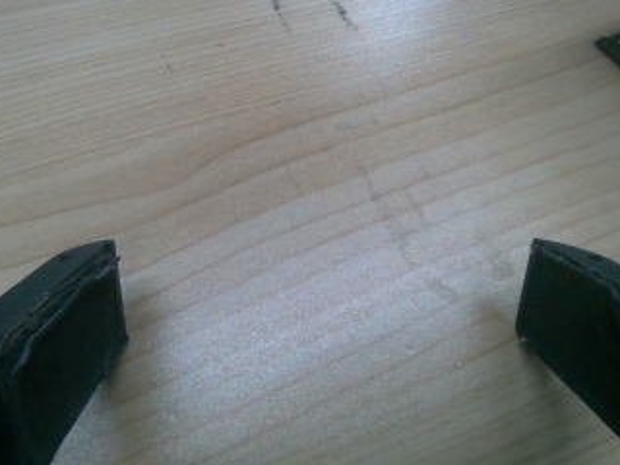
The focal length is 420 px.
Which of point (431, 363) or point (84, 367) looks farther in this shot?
point (431, 363)

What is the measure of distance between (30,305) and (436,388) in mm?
81

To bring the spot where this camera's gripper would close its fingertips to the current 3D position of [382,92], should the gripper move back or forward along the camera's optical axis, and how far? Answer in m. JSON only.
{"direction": "forward", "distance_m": 0.019}

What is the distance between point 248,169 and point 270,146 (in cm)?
1.0

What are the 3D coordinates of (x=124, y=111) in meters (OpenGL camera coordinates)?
(-0.057, 0.037, -0.124)

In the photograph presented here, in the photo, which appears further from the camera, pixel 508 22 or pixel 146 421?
pixel 508 22

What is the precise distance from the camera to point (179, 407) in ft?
0.291

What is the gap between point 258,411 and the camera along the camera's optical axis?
9.0 cm

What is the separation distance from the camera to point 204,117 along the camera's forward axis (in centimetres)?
12.5

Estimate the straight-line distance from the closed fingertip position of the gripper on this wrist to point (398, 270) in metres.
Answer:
0.023

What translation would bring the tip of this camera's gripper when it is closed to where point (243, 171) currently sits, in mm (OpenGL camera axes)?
(-19, 25, -3)

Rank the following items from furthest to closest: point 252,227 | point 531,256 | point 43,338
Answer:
point 252,227 → point 531,256 → point 43,338

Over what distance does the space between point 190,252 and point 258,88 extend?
59 mm

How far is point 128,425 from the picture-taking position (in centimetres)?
8.7

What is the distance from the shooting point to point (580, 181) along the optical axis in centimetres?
12.2

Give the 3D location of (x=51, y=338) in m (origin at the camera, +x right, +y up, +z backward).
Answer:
(-0.039, -0.016, -0.060)

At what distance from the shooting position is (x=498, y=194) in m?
0.118

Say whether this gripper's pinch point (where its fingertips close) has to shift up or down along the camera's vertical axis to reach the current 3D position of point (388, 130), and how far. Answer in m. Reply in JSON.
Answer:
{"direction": "up", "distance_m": 0.037}

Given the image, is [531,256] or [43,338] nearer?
[43,338]

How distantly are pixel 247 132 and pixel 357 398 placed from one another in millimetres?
78

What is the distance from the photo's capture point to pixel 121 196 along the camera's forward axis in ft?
0.364

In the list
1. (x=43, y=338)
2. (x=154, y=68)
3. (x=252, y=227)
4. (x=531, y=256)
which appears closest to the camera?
(x=43, y=338)

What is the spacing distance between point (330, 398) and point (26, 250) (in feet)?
0.276

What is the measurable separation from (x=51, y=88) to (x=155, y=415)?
106mm

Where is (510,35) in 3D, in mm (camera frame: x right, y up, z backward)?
(67, 67, -148)

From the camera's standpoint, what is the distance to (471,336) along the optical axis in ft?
0.330

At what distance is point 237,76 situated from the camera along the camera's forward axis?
0.435 feet
